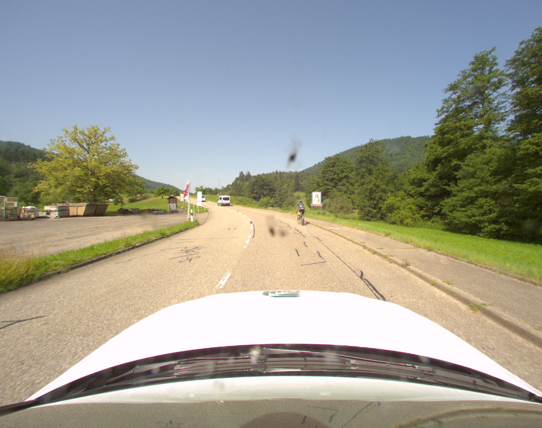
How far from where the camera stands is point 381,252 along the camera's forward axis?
6549mm

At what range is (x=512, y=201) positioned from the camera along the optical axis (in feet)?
73.8

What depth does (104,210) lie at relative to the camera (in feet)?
90.2

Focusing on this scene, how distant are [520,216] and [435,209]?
15501 millimetres

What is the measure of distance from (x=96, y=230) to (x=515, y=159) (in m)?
34.7

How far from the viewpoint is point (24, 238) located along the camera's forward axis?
10953mm

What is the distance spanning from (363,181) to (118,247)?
5233 cm

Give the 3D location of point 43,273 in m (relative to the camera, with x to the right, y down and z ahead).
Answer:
(-5.10, 1.30, 5.47)

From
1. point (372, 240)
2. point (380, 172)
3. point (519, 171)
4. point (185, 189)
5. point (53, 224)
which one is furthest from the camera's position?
point (380, 172)

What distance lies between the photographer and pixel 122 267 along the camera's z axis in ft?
20.5

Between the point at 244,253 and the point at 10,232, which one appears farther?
the point at 10,232

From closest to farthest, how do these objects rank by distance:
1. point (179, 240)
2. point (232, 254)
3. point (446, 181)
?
point (232, 254)
point (179, 240)
point (446, 181)

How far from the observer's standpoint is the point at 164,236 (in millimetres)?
11406

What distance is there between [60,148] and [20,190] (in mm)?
83757

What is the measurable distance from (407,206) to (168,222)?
111 feet

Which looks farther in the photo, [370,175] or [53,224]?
[370,175]

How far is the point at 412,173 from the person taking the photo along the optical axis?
37.7m

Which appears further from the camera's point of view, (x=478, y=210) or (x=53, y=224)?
(x=478, y=210)

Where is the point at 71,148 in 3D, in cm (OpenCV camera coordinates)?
(-2314, -752, 2749)

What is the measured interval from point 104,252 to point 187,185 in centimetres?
3439

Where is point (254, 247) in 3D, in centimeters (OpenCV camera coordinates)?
(-57, 117, 824)

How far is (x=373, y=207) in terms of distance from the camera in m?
46.9

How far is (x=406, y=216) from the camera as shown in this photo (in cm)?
3518
